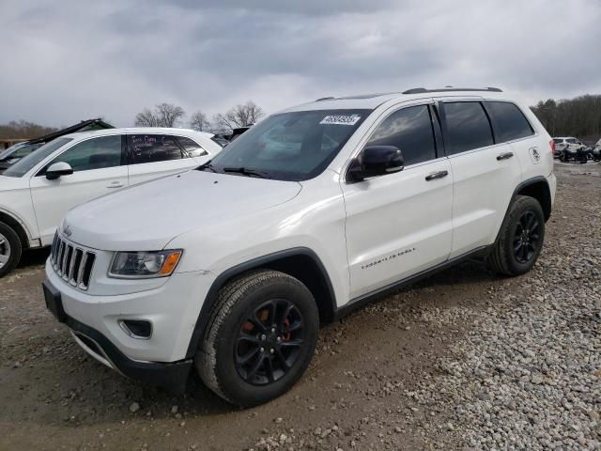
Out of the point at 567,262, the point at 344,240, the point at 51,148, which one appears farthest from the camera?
the point at 51,148

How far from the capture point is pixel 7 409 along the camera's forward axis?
2.82 meters

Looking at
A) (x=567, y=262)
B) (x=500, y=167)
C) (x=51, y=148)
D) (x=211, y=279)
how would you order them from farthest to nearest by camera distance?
(x=51, y=148), (x=567, y=262), (x=500, y=167), (x=211, y=279)

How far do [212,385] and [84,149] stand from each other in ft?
14.7

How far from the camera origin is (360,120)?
10.6 ft

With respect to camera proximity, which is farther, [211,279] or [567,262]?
[567,262]

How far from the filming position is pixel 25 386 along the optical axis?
120 inches

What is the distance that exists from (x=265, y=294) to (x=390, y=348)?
1.28 meters

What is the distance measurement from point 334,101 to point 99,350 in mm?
2549

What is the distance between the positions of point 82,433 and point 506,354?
2.71m

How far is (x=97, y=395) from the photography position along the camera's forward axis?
115 inches

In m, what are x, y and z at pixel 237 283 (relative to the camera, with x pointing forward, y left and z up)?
(2.50, 0.34, -0.31)

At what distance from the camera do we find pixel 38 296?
4633 mm

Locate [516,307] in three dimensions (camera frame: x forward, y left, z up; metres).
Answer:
(3.87, -1.81, -0.69)

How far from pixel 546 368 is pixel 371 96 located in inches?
91.9

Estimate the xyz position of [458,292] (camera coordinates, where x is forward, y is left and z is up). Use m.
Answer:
(4.26, -1.46, -0.62)

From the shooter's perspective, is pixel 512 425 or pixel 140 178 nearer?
pixel 512 425

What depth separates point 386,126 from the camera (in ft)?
10.8

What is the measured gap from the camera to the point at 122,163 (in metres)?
6.11

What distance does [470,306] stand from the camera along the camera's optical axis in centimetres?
395

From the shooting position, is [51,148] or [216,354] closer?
[216,354]

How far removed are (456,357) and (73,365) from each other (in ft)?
8.86

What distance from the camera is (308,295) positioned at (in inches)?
108
